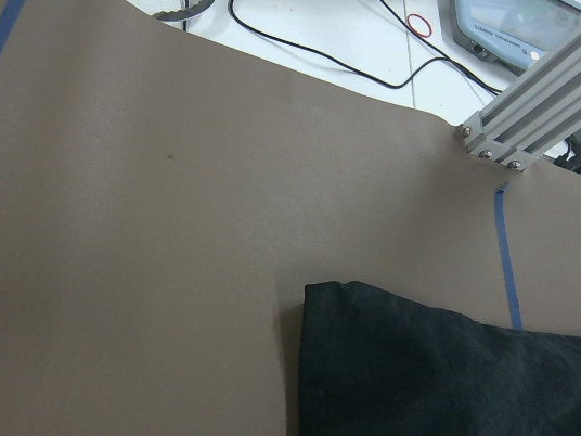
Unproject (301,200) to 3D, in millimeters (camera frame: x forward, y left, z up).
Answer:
(359, -8, 13)

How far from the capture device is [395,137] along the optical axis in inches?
16.90

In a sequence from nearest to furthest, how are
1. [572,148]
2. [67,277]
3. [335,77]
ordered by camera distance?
[67,277] → [335,77] → [572,148]

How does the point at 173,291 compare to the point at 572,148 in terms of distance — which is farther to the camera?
the point at 572,148

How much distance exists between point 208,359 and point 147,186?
11.4 cm

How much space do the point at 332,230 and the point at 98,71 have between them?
19.3cm

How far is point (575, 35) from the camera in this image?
1.203 ft

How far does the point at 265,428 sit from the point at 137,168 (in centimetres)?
17.4

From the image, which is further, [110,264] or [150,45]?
[150,45]

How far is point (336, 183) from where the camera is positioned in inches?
14.94

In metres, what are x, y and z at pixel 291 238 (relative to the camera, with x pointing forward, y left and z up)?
(0.340, 0.000, -0.014)

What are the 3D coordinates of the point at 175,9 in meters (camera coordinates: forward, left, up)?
(0.544, 0.124, 0.224)

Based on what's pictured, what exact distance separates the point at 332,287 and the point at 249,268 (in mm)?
56

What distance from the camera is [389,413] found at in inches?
11.97

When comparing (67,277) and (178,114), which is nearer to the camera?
(67,277)

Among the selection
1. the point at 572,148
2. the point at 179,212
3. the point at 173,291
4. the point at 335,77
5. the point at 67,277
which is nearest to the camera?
the point at 67,277

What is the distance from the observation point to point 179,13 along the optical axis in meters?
0.519

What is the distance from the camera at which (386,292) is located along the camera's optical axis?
347 mm

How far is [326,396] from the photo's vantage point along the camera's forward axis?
29.2cm

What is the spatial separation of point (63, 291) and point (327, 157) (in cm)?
21.2

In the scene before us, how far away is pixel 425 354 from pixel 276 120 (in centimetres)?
19.7

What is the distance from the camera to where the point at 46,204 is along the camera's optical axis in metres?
0.282

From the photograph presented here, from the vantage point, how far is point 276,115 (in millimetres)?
386
